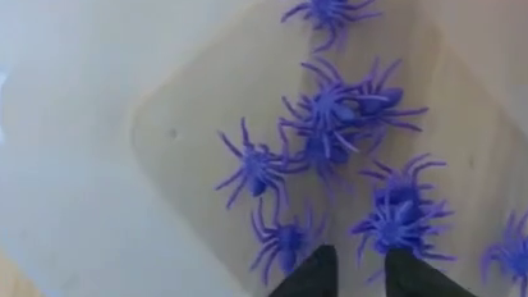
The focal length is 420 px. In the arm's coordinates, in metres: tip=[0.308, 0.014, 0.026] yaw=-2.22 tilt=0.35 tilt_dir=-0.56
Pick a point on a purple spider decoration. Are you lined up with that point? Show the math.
Purple spider decoration: at (261, 172)
Where the gripper would land: (360, 250)
Offset right in the picture ≈ -0.034 m
Offset up in the picture ≈ 0.027 m
Picture right, in the arm's axes = (cos(yaw), sin(yaw)) = (cos(-2.22), sin(-2.22)) = (-0.605, -0.797)
Picture up, in the arm's axes = (-sin(yaw), cos(yaw)) = (0.797, -0.605)
Move = offset right · picture right + offset up · picture up = -0.034 · (-0.605, -0.797) + 0.027 · (0.797, -0.605) = (0.042, 0.011) m
Goal = tip + move = (0.308, 0.014) + (0.042, 0.011) = (0.350, 0.025) m
Distance to move = √(0.042² + 0.011²) = 0.043 m
Lined up (within 0.02 m)? 0.043 ≥ 0.02, so no
